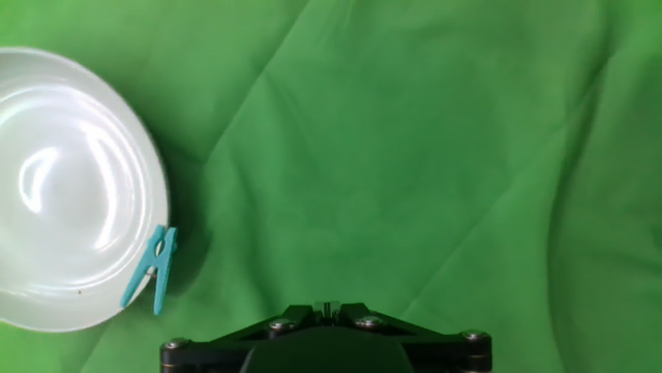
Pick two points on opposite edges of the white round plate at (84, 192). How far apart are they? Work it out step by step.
Real span ≈ 18.1 cm
Edges: (84, 68), (84, 327)
Apparent span = 327 − 68 = 259 px
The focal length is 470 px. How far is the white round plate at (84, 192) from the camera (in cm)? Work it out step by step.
Distance = focal length × real span / apparent span = 470 × 18.1 / 259 = 32.8 cm
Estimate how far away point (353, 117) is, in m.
0.316
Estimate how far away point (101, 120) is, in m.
0.332
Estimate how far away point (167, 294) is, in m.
0.356
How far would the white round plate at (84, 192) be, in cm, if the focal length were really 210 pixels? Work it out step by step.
Distance = focal length × real span / apparent span = 210 × 18.1 / 259 = 14.7 cm
